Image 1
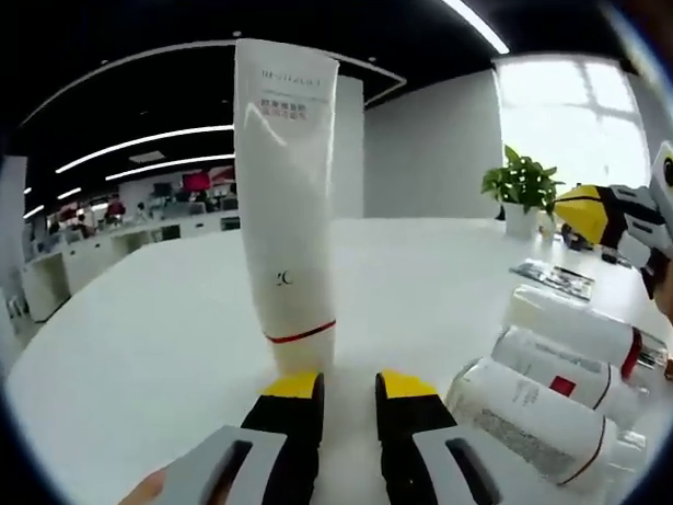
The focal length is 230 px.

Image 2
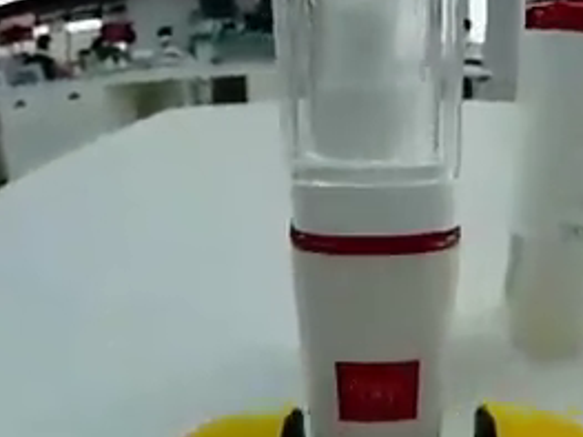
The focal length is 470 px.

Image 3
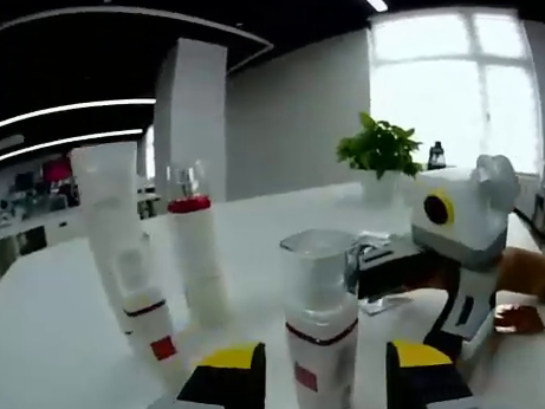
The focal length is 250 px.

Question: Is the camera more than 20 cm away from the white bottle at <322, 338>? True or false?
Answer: false

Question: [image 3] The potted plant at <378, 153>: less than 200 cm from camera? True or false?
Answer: true

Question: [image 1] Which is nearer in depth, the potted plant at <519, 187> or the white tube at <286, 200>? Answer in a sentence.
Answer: It's the white tube.

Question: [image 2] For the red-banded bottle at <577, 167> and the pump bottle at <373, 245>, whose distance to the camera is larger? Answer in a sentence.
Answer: The farther one is the red-banded bottle.

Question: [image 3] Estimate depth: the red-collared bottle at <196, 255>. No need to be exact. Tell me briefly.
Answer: About 23 cm from the camera.

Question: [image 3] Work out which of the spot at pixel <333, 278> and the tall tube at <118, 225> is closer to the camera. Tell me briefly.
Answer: The spot at pixel <333, 278>, I think.

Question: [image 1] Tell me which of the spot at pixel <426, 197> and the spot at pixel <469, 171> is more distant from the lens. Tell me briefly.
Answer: The spot at pixel <426, 197>, by depth.

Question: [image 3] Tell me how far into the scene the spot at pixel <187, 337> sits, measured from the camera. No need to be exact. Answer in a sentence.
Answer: Its depth is about 22 cm.

